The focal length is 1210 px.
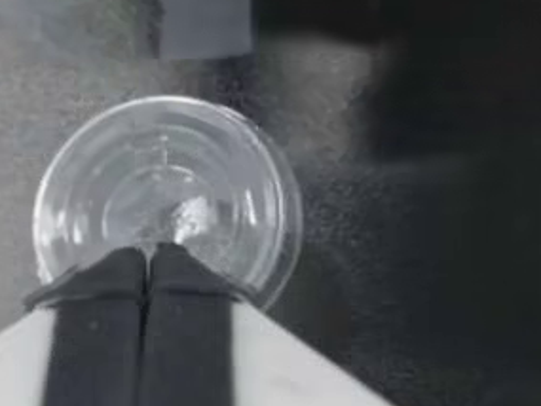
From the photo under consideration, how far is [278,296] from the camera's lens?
22.8cm

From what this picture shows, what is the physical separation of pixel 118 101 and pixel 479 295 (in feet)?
0.263

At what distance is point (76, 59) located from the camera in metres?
0.249

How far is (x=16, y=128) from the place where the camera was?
247 mm

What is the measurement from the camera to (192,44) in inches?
9.68

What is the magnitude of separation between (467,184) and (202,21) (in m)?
0.063

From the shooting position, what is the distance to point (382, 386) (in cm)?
22.1

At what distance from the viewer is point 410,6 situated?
0.241 metres

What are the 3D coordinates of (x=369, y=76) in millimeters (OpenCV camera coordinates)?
(19, -24, 238)

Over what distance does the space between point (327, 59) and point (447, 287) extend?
0.051 meters

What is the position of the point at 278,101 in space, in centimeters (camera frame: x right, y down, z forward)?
(0.1, -2.0, 23.9)

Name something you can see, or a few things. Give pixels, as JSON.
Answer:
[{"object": "cup", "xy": [167, 200]}]

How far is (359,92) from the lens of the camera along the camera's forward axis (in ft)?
0.779

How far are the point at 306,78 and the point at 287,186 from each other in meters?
0.023

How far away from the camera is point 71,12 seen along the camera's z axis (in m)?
0.252
